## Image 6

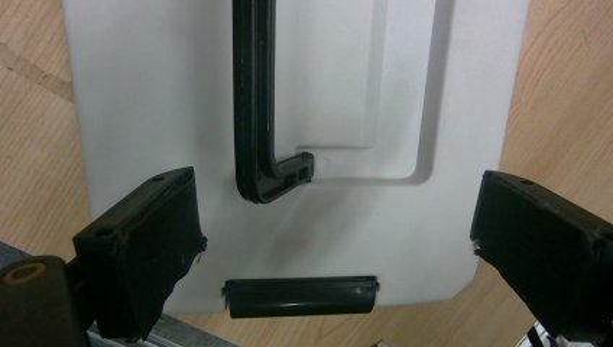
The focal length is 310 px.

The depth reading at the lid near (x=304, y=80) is 0.125 metres.
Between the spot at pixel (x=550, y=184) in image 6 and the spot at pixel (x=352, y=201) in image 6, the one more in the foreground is the spot at pixel (x=352, y=201) in image 6.
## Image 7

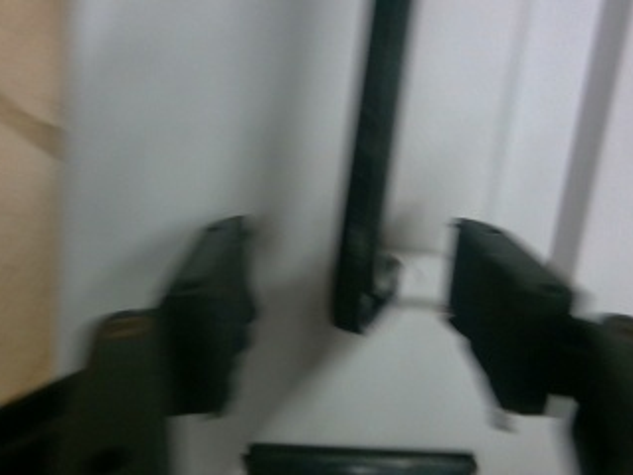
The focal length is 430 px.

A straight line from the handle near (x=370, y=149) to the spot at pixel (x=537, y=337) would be 0.041 metres long.
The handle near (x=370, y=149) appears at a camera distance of 0.071 metres.
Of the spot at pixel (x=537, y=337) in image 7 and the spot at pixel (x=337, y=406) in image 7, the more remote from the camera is the spot at pixel (x=337, y=406) in image 7.
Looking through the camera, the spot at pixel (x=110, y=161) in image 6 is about 0.122 metres away.
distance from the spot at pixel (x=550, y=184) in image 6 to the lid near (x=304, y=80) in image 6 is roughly 0.150 metres
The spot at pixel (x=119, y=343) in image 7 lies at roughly 0.064 metres from the camera.
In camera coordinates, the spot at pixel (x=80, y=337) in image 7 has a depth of 0.111 metres.
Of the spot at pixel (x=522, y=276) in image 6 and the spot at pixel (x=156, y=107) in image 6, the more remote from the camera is the spot at pixel (x=156, y=107) in image 6.
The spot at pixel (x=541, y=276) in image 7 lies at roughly 0.075 metres from the camera.
